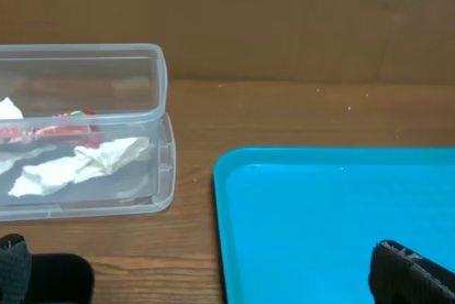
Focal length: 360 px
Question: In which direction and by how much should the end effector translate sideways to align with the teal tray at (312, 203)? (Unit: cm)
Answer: right: 10.8 cm

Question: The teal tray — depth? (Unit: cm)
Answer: 35.2 cm

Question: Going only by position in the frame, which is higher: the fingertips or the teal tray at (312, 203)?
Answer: the teal tray at (312, 203)

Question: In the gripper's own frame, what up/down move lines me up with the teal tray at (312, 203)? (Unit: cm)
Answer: down: 15.0 cm

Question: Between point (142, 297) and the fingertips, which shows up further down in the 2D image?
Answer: point (142, 297)

